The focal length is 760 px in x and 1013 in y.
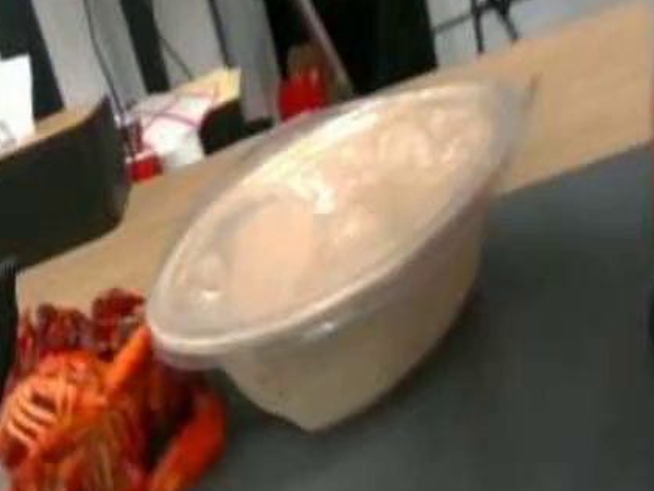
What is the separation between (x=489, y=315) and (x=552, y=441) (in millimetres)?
87

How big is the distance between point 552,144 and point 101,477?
333 mm

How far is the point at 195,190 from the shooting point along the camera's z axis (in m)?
0.689

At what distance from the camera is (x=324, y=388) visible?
33.7 centimetres

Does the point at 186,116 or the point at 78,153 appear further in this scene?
the point at 186,116

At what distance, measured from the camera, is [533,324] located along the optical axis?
14.70 inches

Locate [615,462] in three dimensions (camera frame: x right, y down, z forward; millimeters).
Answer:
(108, 61, 292)

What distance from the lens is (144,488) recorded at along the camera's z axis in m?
0.346

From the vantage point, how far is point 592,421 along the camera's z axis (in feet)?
1.022

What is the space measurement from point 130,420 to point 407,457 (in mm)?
137

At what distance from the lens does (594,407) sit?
317mm

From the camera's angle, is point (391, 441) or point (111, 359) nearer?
point (391, 441)

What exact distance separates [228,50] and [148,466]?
65.32 inches

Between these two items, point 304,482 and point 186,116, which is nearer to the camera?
point 304,482

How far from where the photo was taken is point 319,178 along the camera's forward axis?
0.422 m

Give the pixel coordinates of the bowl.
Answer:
(340,268)

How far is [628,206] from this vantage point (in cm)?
42.2

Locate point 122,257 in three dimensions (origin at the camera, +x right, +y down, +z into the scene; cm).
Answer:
(-17.2, 0.8, 62.3)
